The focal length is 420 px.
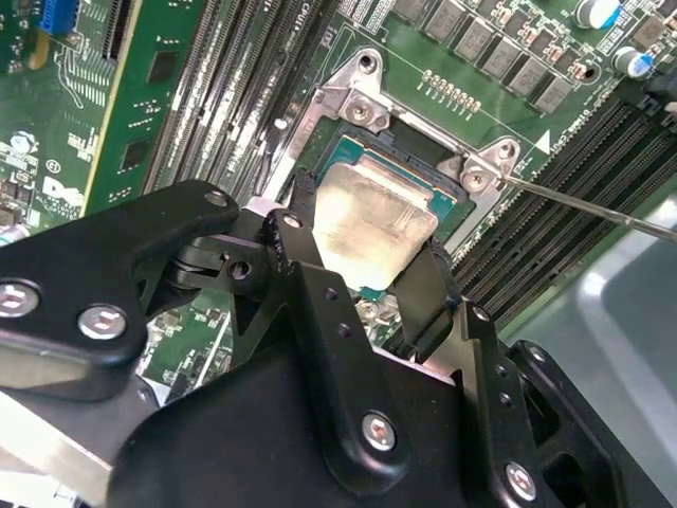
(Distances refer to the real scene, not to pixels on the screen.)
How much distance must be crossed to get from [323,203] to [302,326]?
6.8cm

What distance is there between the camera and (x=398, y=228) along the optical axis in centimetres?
14.4

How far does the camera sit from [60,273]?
64 millimetres

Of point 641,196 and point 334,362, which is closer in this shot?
point 334,362

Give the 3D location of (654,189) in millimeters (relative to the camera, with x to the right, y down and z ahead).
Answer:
(114, -22, 149)

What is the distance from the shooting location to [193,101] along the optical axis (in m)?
0.14

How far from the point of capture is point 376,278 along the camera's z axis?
0.15m

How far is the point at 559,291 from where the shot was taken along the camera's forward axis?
176 mm

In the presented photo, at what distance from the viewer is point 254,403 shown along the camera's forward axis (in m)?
0.06

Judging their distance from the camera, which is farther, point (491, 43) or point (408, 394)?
point (491, 43)

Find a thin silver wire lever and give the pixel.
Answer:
(592, 209)

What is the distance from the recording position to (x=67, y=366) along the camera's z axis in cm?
5.5

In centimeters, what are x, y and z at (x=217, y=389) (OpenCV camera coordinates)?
(-1.8, 2.1, 6.4)

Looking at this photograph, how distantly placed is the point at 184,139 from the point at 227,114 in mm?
18

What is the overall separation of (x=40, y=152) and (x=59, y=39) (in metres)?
0.04

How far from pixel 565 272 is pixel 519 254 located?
0.074 ft

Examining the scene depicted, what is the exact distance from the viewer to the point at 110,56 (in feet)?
0.40

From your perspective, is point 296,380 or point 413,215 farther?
point 413,215
